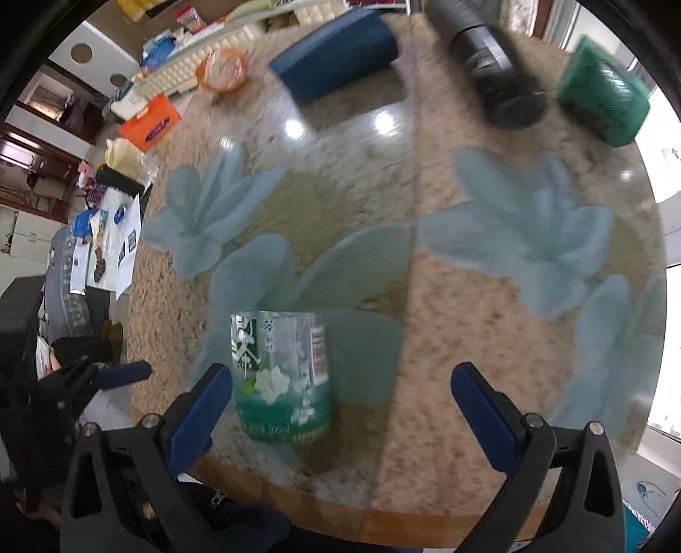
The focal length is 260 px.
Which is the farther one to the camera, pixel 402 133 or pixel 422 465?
pixel 402 133

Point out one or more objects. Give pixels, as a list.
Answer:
- dark blue cup (336, 59)
- black cylinder (493, 68)
- orange container (224, 68)
- green tin (604, 106)

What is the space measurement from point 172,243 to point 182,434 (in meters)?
0.24

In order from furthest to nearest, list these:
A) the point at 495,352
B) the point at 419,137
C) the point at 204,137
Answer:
the point at 204,137, the point at 419,137, the point at 495,352

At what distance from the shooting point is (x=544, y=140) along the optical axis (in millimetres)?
159

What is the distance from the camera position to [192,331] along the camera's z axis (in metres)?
0.22

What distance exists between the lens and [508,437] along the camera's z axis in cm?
6.0

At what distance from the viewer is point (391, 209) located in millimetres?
187

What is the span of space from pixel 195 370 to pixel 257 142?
0.769ft

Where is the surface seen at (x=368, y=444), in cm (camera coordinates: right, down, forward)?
(1.9, 12.0, 17.5)

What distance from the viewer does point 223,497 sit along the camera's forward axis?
0.20 m

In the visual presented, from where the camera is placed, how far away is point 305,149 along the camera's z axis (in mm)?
209

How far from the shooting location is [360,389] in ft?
0.59

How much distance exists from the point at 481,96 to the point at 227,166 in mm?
246

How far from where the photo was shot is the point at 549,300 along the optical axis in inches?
6.02

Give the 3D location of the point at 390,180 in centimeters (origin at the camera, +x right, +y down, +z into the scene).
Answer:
(3.7, -8.5, 18.9)

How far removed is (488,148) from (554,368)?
0.614ft

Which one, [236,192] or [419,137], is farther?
[236,192]
